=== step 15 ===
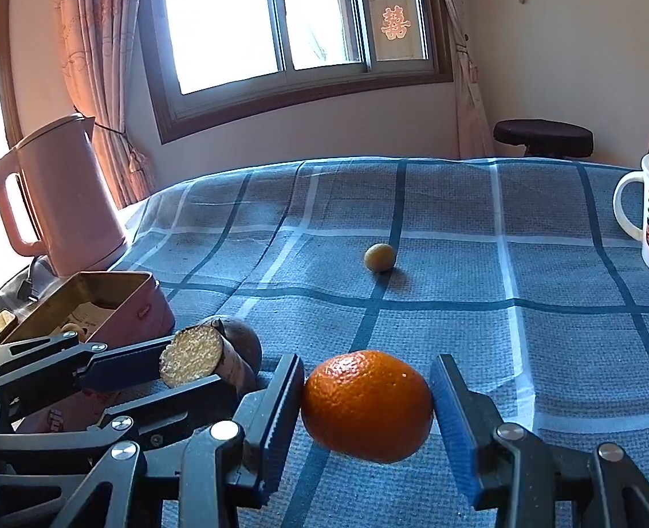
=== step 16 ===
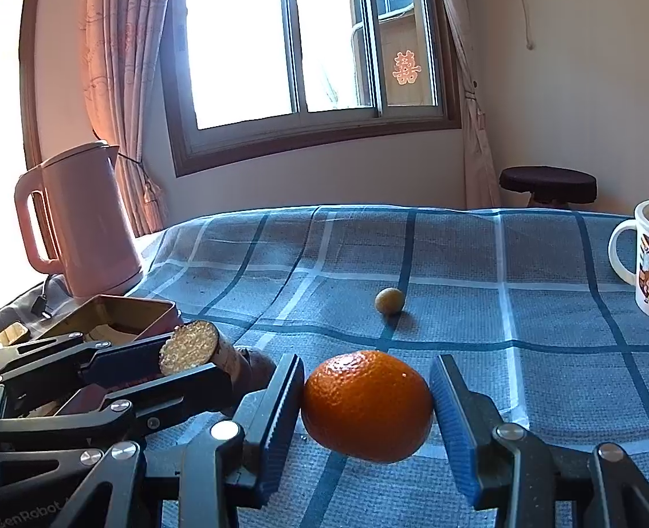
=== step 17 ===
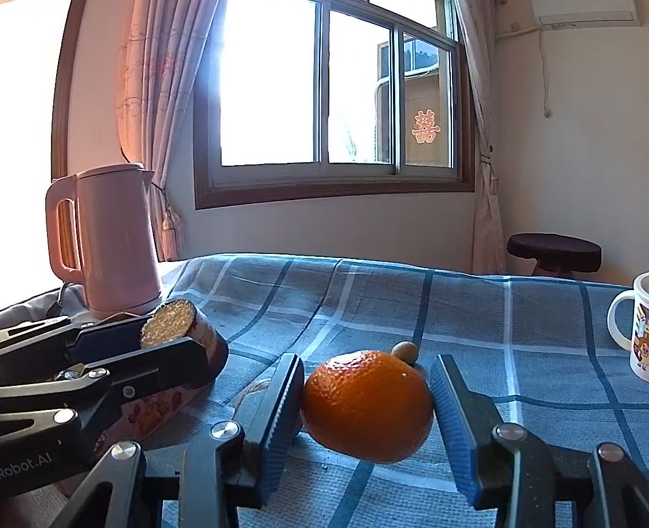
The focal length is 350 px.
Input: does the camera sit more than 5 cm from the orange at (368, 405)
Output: yes
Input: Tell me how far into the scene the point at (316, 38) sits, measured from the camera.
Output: 146.2 cm
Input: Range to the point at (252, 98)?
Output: 137.6 cm
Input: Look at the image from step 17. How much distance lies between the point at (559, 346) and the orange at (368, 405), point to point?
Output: 34.1 cm
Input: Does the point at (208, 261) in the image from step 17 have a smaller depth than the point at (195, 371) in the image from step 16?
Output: no
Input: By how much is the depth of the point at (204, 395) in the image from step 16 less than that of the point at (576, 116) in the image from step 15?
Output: 156.2 cm
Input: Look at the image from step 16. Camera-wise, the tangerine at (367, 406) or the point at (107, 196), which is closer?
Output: the tangerine at (367, 406)
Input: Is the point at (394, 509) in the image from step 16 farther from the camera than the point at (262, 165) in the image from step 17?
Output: no
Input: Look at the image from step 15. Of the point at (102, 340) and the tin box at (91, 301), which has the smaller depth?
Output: the point at (102, 340)
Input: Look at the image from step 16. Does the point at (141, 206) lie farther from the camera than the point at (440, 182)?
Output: no
